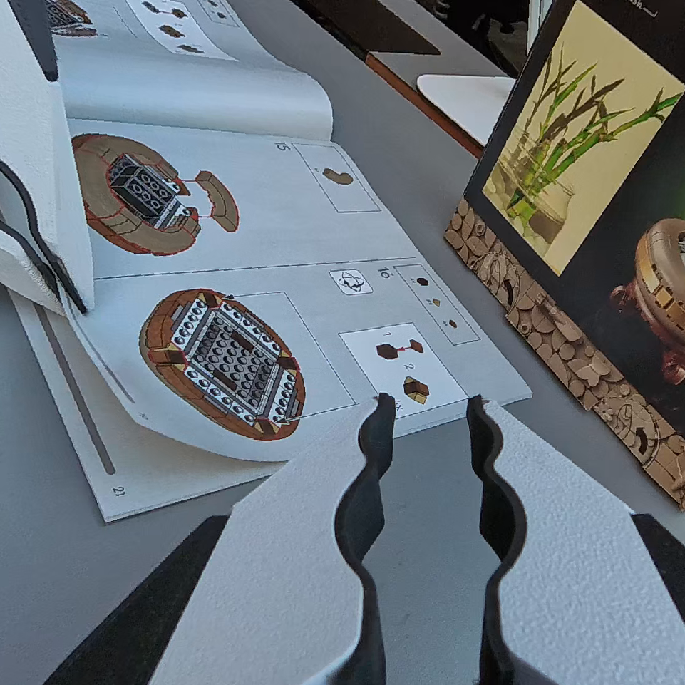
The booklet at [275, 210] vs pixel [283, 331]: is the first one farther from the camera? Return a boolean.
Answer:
true
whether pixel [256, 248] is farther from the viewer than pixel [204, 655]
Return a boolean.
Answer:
true
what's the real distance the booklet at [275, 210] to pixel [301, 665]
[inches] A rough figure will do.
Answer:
Between the booklet at [275, 210] and pixel [301, 665], the distance is 10 inches.
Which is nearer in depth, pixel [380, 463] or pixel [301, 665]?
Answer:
Out of pixel [380, 463] and pixel [301, 665], closest to the camera is pixel [301, 665].
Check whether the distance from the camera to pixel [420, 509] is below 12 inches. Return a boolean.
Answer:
true
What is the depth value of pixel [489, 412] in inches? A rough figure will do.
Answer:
Looking through the camera, pixel [489, 412] is about 5 inches away.
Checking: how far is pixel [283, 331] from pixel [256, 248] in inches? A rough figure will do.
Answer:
Between pixel [283, 331] and pixel [256, 248], the distance is 2 inches.
